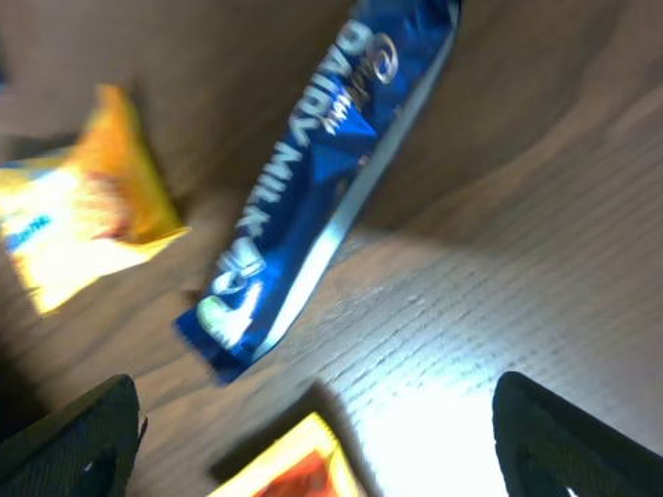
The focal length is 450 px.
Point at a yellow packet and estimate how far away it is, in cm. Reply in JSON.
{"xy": [84, 220], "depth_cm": 15.1}
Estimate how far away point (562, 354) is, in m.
0.15
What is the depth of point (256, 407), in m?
0.18
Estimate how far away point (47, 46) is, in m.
0.18
